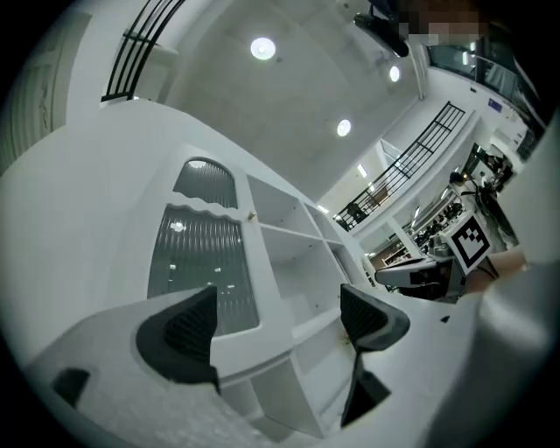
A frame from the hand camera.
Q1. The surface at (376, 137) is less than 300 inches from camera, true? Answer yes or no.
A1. yes

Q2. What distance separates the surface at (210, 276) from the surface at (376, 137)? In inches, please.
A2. approximately 282.4 inches

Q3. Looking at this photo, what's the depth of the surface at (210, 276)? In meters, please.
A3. approximately 0.202 meters

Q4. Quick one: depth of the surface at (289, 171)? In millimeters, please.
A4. approximately 5731 millimeters

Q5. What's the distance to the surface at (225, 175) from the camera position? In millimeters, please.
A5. approximately 436 millimeters

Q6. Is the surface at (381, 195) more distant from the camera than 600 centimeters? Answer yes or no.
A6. no

